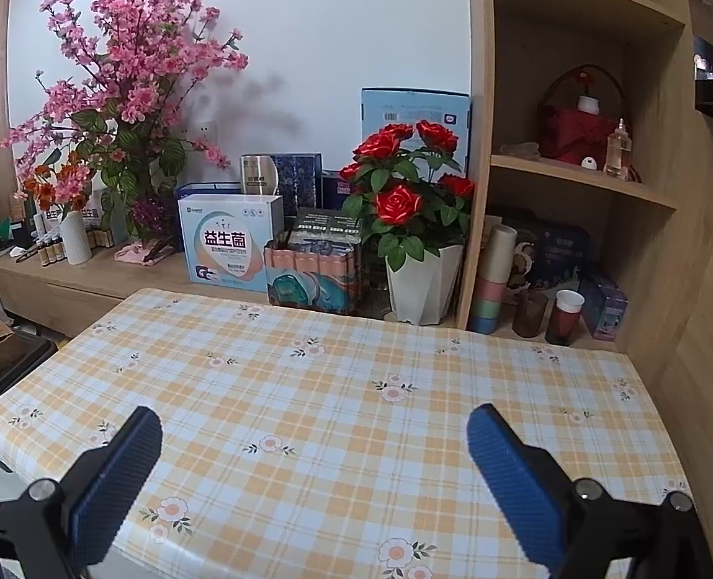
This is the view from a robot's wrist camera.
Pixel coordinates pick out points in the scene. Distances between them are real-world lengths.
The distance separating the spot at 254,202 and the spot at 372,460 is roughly 0.63 meters.
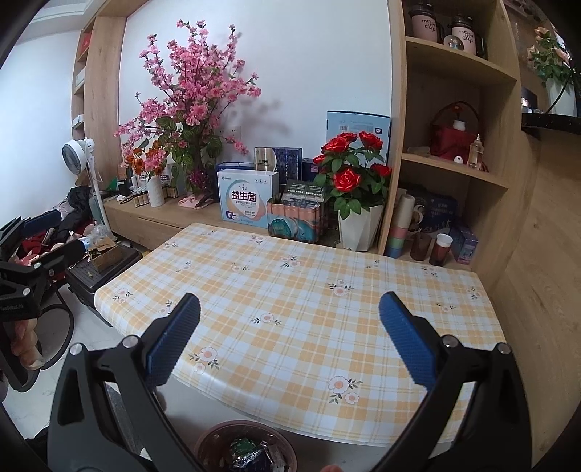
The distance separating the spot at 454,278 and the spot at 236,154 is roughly 1.21 meters.
